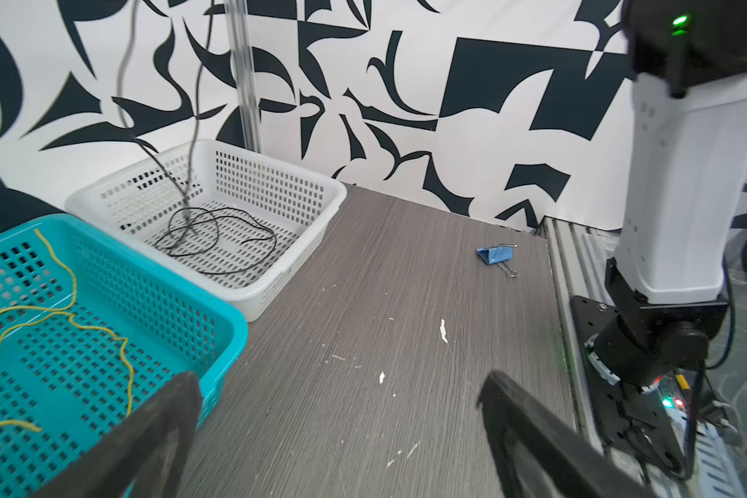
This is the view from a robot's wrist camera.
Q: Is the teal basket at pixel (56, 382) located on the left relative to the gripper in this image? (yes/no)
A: yes
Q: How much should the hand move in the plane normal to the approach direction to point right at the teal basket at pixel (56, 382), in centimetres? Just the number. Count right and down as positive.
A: [-30.8, 20.8]
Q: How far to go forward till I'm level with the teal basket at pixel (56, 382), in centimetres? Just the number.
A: 15.5
